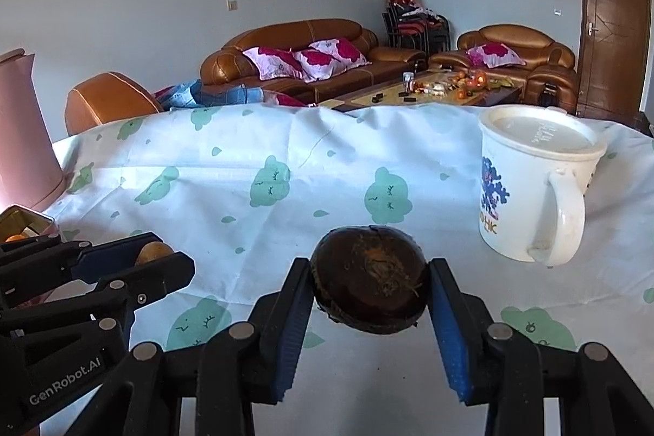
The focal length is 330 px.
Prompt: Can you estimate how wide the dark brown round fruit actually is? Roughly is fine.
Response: 4 cm

